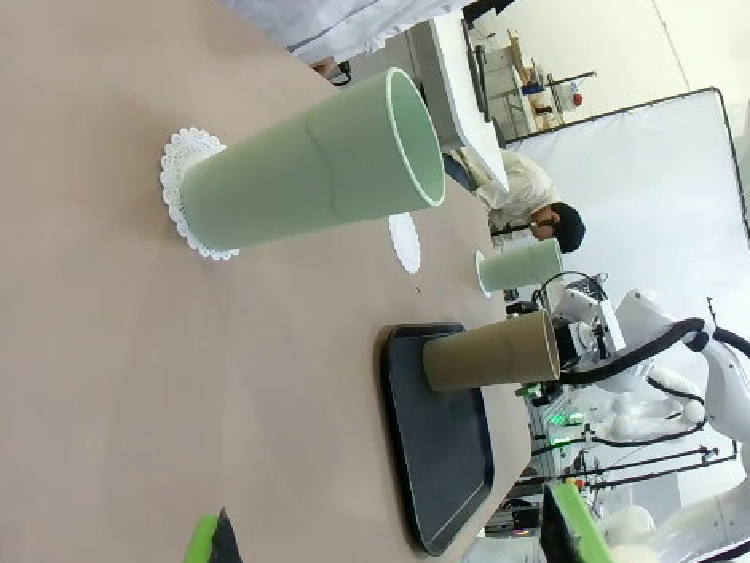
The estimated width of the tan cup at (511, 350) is 6.9 cm.
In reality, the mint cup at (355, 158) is 7.0 cm wide.
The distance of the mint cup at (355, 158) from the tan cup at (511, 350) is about 40.9 cm.
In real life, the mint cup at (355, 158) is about 17.2 cm long.
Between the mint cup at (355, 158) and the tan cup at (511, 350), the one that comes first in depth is the mint cup.
